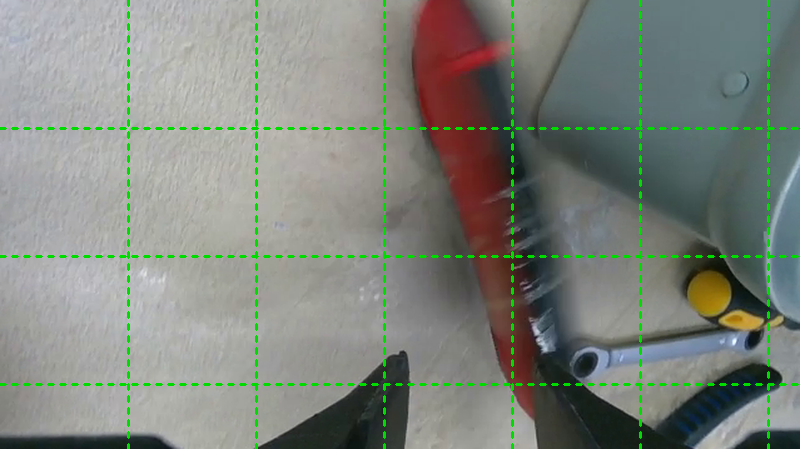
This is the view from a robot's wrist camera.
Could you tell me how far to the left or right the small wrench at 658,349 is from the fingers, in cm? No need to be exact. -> Right 9 cm.
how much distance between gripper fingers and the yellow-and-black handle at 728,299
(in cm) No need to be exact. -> 14 cm.
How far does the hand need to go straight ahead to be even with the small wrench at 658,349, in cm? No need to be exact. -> 7 cm.
